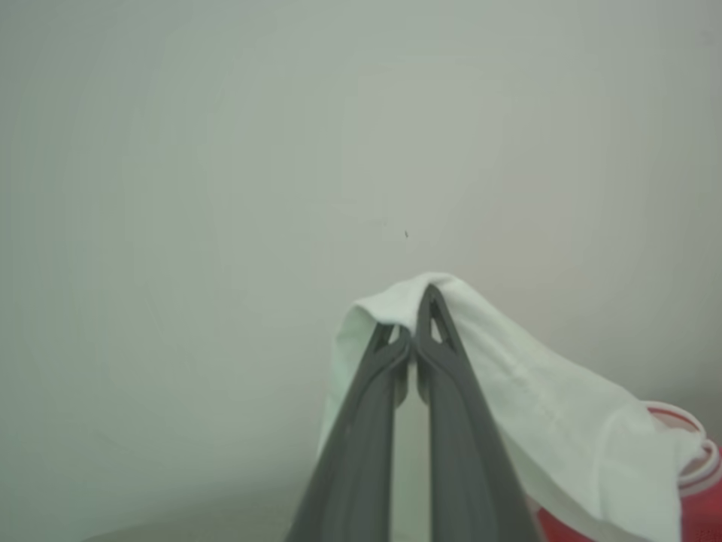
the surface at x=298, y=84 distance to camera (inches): 17.6
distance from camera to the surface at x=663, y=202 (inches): 20.7
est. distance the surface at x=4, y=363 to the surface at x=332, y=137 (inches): 18.7
